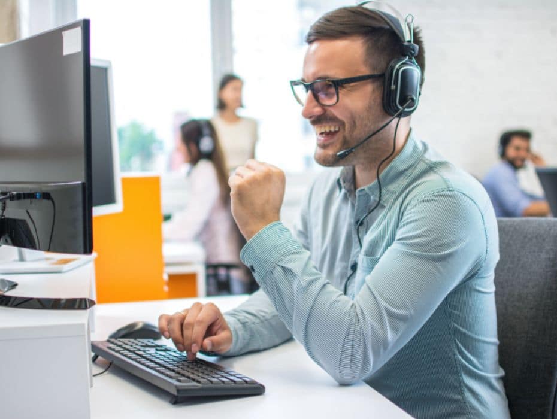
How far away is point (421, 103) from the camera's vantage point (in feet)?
15.8

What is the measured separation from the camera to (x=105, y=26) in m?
4.40

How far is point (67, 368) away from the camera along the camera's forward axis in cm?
72

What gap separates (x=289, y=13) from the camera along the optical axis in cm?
476

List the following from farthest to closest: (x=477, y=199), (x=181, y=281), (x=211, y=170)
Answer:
(x=211, y=170) > (x=181, y=281) > (x=477, y=199)

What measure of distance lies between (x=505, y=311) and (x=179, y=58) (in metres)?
3.85

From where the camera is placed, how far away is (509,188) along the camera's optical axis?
4.39 meters

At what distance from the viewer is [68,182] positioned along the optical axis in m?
0.78

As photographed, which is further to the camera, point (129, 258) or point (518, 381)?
point (129, 258)

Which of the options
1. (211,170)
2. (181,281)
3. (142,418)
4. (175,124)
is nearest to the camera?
(142,418)

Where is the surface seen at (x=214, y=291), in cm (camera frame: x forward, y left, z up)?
(386, 40, -51)

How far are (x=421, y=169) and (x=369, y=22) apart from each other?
29 centimetres

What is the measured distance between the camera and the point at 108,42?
442cm

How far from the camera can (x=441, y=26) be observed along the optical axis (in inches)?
192

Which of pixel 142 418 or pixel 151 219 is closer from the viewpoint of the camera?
pixel 142 418

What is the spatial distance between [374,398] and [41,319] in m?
0.45

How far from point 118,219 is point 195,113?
3054 millimetres

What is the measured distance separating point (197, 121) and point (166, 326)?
10.3 feet

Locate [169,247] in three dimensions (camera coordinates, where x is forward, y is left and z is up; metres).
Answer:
(3.28, 0.58, -0.20)

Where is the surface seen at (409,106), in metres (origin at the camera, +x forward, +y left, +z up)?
(1.13, -0.24, 0.19)

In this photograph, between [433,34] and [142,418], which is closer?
[142,418]

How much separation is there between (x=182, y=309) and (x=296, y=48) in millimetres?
3743

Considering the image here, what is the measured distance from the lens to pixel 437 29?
4.88 meters
